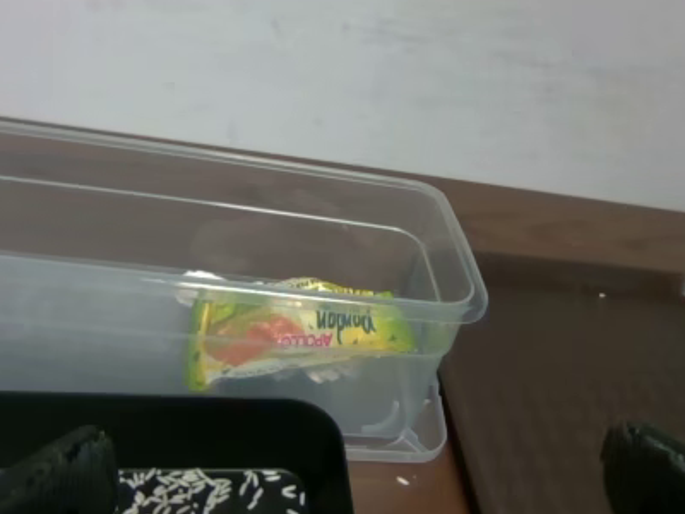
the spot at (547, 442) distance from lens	313 millimeters
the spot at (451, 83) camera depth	563 millimeters
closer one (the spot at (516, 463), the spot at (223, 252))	The spot at (516, 463)
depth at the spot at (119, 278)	220 millimeters
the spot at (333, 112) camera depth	574 millimeters
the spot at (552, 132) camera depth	596 millimeters
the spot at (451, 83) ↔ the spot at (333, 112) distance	124 millimeters
